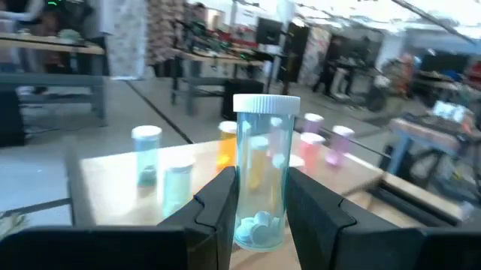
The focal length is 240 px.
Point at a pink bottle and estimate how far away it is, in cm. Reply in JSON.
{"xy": [343, 135], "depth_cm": 36.8}
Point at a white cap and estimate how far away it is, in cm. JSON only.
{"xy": [274, 104], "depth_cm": 8.7}
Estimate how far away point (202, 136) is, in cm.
292.0
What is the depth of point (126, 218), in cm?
21.9
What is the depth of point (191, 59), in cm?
318.5
